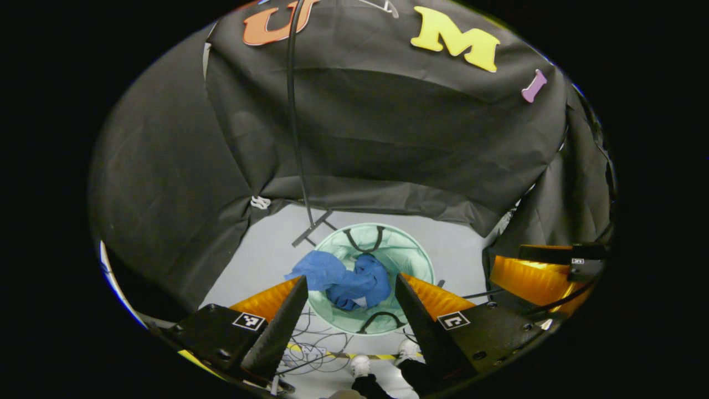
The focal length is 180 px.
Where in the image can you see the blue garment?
(340,277)

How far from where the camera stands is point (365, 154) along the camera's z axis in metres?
0.657

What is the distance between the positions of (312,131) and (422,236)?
2.433ft

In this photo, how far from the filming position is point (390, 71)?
1.238 ft

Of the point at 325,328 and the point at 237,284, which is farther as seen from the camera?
the point at 237,284

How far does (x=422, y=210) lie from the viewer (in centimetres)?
86.8

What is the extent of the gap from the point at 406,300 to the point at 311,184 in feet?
2.541

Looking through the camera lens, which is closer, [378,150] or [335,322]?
[335,322]

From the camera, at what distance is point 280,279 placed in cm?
67.2

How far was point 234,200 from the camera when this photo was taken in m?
0.749

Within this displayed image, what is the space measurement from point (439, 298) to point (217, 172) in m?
0.870

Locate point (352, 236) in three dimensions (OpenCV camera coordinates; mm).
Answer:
(-4, 97, 442)

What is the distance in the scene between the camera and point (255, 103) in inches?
19.21

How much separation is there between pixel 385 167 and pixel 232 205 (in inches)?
30.44

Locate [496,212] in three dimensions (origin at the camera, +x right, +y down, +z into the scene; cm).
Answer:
(79.0, 6.2, 75.3)

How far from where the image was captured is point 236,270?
677 millimetres

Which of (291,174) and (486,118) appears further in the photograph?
(291,174)

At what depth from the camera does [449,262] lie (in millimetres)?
730
